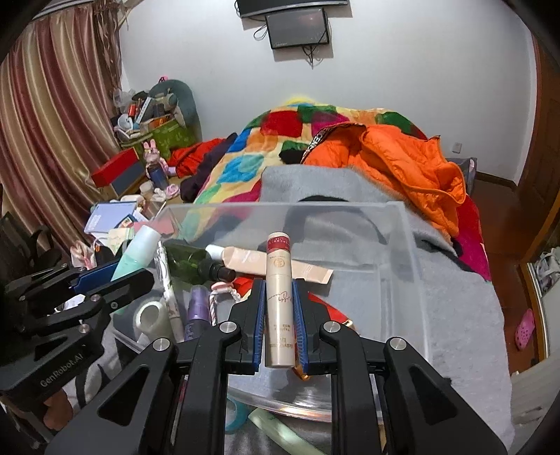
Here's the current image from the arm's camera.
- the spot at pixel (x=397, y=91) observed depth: 111.6 cm
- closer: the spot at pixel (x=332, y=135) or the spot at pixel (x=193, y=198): The spot at pixel (x=332, y=135)
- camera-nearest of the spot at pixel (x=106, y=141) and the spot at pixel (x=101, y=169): The spot at pixel (x=101, y=169)
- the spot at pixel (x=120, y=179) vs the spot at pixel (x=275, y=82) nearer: The spot at pixel (x=120, y=179)
